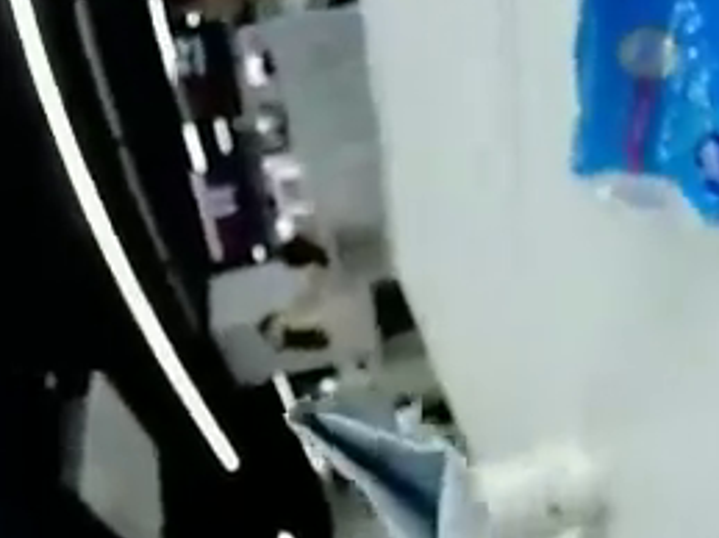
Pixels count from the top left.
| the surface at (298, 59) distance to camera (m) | 1.04 |
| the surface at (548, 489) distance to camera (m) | 0.34 |
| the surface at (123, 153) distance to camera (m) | 5.22 |
